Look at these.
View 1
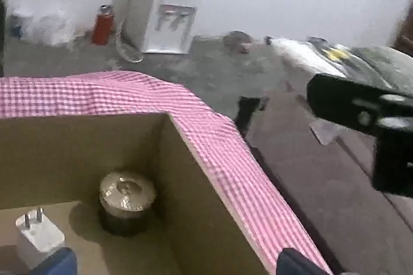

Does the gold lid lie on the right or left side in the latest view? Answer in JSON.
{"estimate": "left"}
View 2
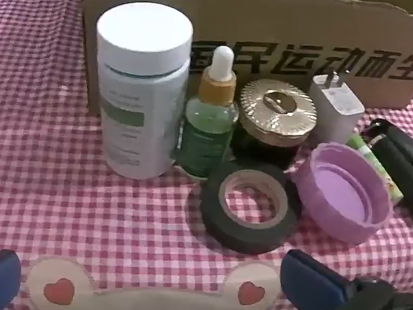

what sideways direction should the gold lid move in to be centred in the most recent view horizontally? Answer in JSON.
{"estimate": "left"}
